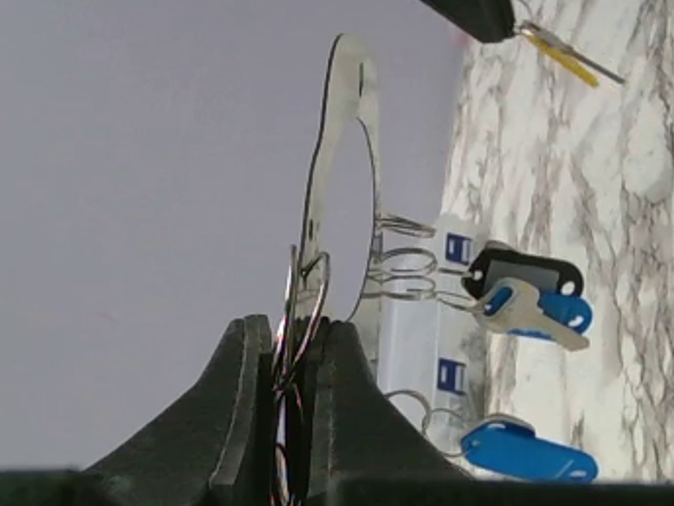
Operator: Camera-to-spot at pixel (81, 217) range? [centimetres] Digits only.
Robot: 75.3
Operator: In this picture, how far from the camera is the spot at pixel (47, 81)? [centimetres] Digits only.
Robot: 77.1
Operator: Distance of the spot at pixel (176, 376) from the lens? [centimetres] Digits only.
Robot: 74.6
Operator: Camera-wise, the spot at pixel (0, 401) or the spot at pixel (667, 309), which is closer?
Robot: spot at pixel (667, 309)
Operator: how far the spot at pixel (188, 102) from the spot at pixel (81, 217)
[centimetres] Digits only.
Robot: 16.6
Operator: For this image, determine the depth of the spot at pixel (102, 249). [centimetres] Digits only.
Robot: 75.2
